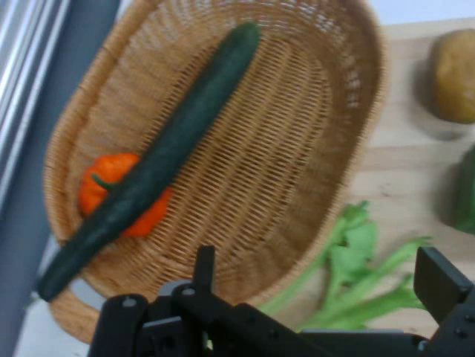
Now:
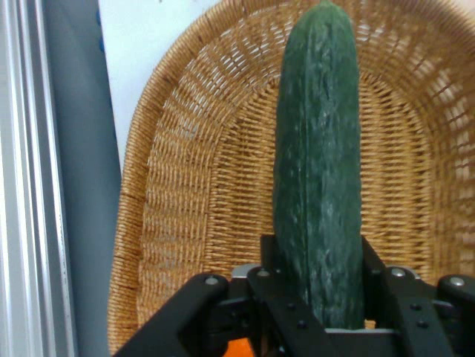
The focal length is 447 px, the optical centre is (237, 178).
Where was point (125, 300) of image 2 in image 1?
[74, 122]
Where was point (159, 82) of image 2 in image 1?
out of view
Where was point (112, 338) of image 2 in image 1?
[53, 141]
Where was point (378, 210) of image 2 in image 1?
[279, 143]
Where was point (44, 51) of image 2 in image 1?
out of view
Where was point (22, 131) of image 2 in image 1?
out of view
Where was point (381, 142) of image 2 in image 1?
[301, 99]
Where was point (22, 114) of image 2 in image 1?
out of view
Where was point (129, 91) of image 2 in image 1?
out of view
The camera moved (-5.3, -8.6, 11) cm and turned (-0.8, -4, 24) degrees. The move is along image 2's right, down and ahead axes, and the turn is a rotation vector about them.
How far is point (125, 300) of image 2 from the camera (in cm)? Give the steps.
Same point in image 1: (74, 122)
Lens distortion: small
Corrected for the turn = (74, 122) rotated by (0.8, 4, -24) degrees = (98, 180)
Parallax in y = 180 - 300 = -120 px
Pixels from centre = 180 - 178 = 2 px
Depth = (focal length * move down - pixels from centre * move ahead) / parallax = (447 * (-8.6) - 2 * 11) / (-120) = (-3844.2 - 22) / (-120) = -3866.2 / (-120) = 32.2 cm
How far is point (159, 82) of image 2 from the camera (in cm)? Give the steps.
Same point in image 1: out of view, so can't triangulate
Depth by eye ~ 34.5 cm
